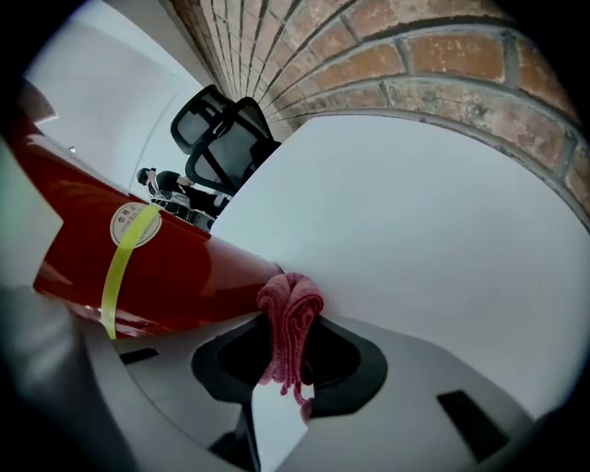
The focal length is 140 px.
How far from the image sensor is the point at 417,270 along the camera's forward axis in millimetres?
84

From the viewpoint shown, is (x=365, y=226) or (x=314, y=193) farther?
(x=314, y=193)

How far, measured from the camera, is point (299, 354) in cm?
8.3

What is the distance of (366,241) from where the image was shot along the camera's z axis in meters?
0.122

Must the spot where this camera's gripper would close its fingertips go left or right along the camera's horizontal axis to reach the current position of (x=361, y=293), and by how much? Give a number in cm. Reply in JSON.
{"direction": "right", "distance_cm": 6.6}

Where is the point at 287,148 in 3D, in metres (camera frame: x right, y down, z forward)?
(-0.011, -0.289, 0.381)

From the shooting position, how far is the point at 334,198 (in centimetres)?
17.1

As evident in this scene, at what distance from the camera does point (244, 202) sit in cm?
40.1

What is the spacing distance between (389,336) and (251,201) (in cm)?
38.9

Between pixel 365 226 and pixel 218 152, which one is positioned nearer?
pixel 365 226

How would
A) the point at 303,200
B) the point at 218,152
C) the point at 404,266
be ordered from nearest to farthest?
the point at 404,266 → the point at 303,200 → the point at 218,152

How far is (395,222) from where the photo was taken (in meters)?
0.109

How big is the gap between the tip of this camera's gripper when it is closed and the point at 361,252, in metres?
0.086

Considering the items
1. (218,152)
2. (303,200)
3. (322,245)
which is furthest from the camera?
(218,152)

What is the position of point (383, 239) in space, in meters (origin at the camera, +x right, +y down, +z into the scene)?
(0.083, -0.003, 0.111)

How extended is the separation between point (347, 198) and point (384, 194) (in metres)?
0.044

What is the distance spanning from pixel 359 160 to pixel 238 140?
64.5 cm

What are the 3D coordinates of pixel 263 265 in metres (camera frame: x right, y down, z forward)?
(-0.028, 0.023, 0.139)

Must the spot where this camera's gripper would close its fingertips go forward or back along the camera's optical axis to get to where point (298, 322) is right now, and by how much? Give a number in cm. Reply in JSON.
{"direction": "back", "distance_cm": 1.9}

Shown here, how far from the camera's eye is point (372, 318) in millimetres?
91

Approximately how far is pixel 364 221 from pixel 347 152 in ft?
0.457

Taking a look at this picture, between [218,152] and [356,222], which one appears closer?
[356,222]

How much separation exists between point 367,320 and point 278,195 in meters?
0.251

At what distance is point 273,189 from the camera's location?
1.002 feet

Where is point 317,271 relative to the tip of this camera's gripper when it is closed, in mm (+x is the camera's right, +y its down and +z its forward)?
(35, -23, 36)

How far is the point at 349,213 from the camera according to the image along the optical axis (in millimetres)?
146

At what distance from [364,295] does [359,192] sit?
114 millimetres
